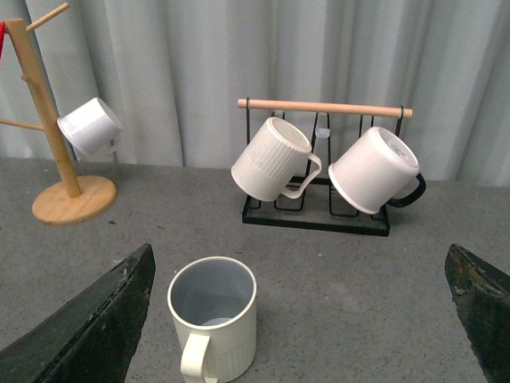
In the wrist camera image, the vertical offset of the cup at pixel x=211, y=296 from the gripper's pointing line is 23.7 centimetres down.
To reach the cup at pixel x=211, y=296, the hand has to go left.
